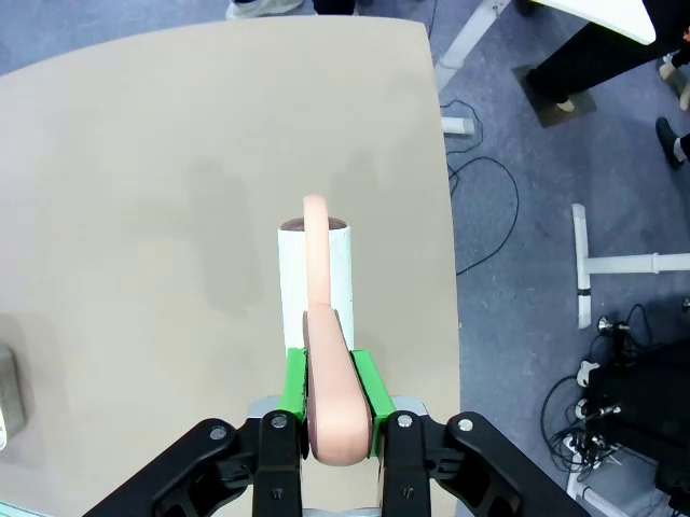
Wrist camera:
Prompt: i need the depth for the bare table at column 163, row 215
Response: about 36 centimetres

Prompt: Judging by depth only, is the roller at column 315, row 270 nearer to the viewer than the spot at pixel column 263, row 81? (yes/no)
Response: yes

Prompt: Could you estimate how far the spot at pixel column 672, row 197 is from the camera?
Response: about 149 centimetres

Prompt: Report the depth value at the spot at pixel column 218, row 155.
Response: about 37 centimetres

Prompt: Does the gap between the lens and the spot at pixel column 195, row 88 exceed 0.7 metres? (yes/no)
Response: no

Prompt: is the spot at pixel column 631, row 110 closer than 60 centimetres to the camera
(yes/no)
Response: no

